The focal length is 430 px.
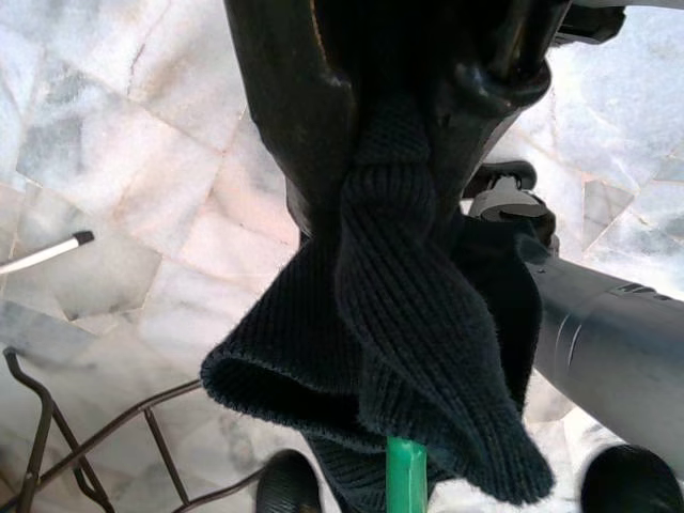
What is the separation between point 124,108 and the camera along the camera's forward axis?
768mm

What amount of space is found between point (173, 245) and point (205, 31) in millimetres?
408

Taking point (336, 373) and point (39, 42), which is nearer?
point (336, 373)

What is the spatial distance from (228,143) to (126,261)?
0.353 metres

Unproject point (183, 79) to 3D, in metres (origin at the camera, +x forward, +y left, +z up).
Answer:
(0.739, 0.271, 0.320)

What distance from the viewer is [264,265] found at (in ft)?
2.950

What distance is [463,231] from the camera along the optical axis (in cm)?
10.9

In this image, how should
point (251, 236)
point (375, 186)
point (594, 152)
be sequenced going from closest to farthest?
point (375, 186)
point (594, 152)
point (251, 236)

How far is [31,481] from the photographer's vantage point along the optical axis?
78.8 centimetres

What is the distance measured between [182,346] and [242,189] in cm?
43.8

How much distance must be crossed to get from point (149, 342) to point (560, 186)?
942 mm

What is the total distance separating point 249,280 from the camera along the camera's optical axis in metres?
0.919

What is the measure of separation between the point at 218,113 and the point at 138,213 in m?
0.268

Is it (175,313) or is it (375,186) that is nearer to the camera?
(375,186)

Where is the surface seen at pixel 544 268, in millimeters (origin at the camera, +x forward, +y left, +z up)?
(338, -162, -3)

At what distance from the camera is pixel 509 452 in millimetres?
61

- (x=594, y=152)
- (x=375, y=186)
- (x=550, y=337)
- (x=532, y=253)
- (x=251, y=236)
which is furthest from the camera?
(x=251, y=236)

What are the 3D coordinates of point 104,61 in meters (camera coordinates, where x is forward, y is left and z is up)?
(0.736, 0.407, 0.351)

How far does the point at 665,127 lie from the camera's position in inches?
27.27

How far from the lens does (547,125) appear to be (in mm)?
706

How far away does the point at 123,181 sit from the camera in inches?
32.63

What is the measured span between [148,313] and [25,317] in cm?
30.3

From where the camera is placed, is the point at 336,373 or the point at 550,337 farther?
the point at 550,337
